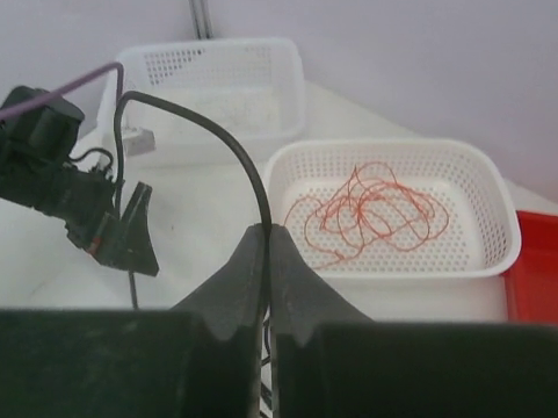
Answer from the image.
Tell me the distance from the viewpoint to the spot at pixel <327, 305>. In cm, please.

Around 9cm.

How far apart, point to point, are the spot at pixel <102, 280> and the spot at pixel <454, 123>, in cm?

Straight line: 64cm.

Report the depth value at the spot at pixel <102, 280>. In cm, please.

The spot at pixel <102, 280> sits about 69cm away.

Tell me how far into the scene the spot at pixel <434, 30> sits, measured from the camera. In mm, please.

I'd estimate 690mm.

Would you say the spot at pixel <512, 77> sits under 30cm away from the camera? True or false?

False.

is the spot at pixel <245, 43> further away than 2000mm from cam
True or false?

False.

